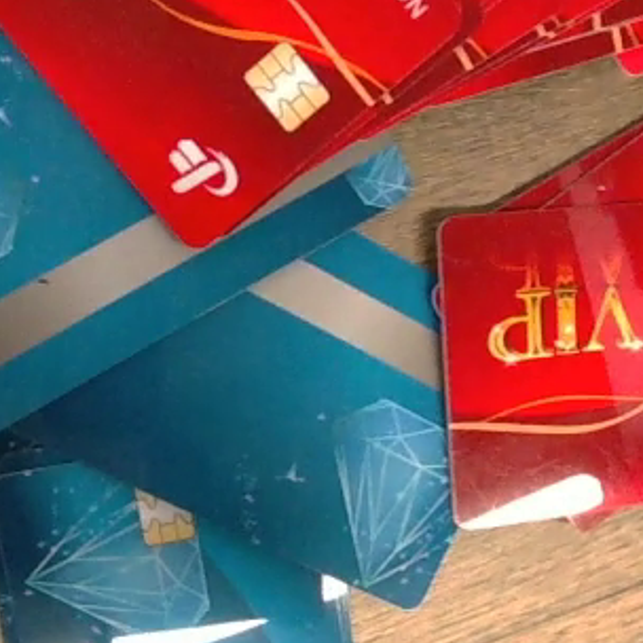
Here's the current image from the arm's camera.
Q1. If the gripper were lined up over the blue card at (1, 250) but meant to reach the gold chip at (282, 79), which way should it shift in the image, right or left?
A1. right

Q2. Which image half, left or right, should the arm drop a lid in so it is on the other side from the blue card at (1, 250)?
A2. right

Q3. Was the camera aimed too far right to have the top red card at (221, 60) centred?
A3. yes

